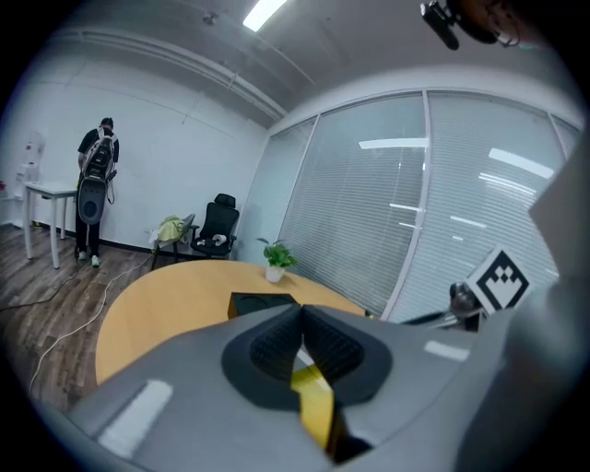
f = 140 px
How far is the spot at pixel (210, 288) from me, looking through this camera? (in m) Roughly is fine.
0.45 m

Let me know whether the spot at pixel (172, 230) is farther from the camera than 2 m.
nope

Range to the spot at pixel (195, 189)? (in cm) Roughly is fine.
177 cm

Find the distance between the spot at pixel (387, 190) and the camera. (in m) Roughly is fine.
0.74 m

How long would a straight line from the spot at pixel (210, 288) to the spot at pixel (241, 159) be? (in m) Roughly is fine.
2.29 m

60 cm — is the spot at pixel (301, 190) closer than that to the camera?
nope

